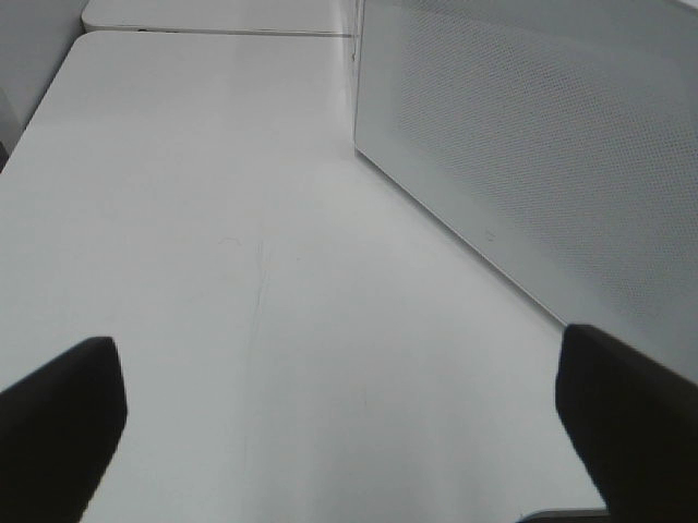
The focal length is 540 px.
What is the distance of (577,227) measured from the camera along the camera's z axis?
36.0 centimetres

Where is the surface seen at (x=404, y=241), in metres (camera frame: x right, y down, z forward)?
(0.050, 0.003, 0.475)

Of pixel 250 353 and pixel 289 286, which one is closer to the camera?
pixel 250 353

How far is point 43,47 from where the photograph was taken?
0.609 m

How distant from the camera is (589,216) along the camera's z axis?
1.142 feet

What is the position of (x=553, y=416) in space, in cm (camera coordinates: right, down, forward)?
(14.3, 12.4, 37.5)

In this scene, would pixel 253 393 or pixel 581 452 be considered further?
pixel 253 393

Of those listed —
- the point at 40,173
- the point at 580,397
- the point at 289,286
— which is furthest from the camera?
the point at 40,173

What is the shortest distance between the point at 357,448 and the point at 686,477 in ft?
0.973

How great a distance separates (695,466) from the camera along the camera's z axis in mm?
80

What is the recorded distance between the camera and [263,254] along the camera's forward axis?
1.514 ft

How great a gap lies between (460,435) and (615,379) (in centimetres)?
28.6

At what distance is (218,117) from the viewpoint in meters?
0.584

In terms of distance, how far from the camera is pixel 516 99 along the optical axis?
0.356 meters

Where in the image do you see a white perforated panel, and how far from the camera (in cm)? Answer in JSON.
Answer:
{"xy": [524, 143], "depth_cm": 36.6}

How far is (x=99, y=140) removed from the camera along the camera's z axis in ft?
1.820

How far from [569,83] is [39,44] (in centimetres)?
56.3

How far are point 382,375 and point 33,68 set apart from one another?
1.647 feet
